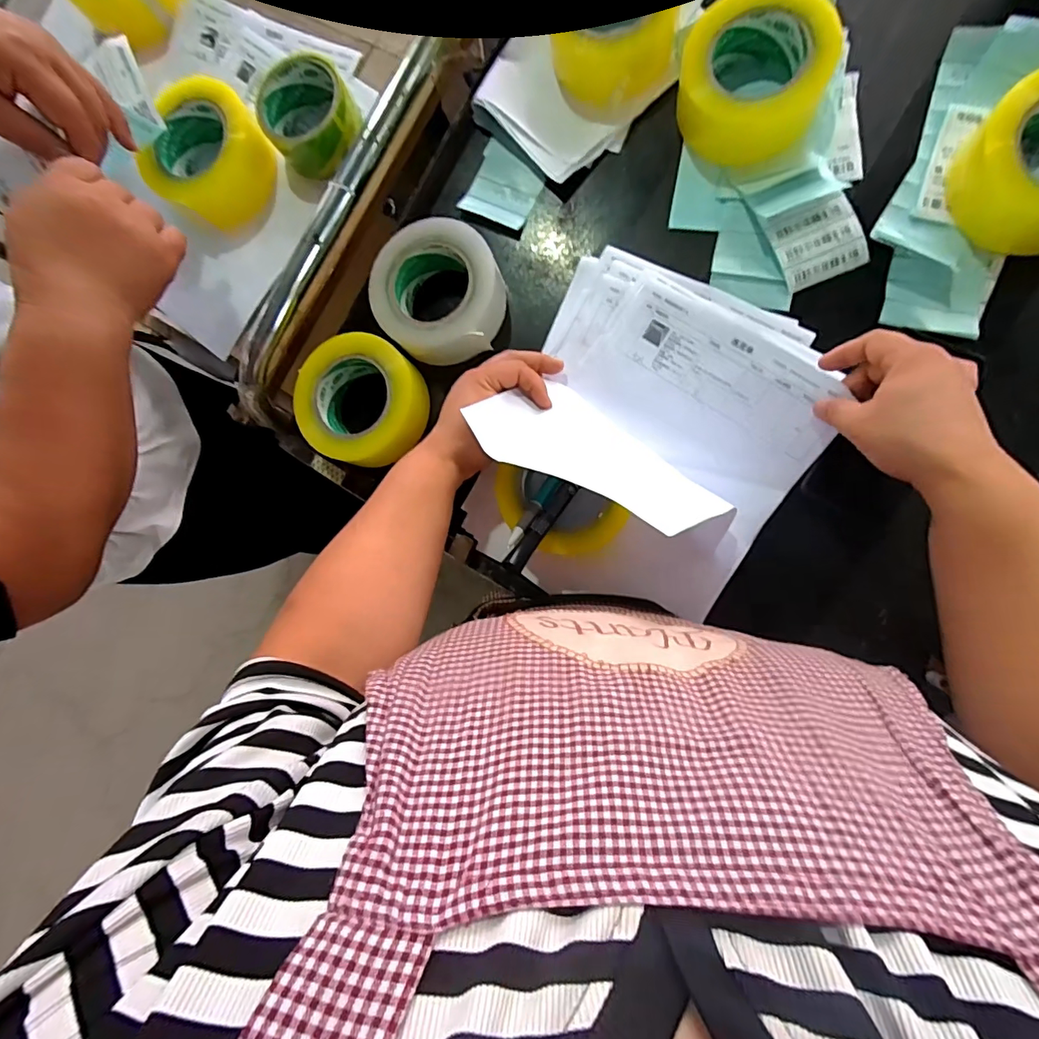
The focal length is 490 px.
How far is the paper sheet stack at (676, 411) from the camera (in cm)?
40.8
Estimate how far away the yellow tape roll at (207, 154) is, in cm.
50.3
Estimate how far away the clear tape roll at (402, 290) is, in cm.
48.5
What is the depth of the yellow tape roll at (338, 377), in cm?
49.1
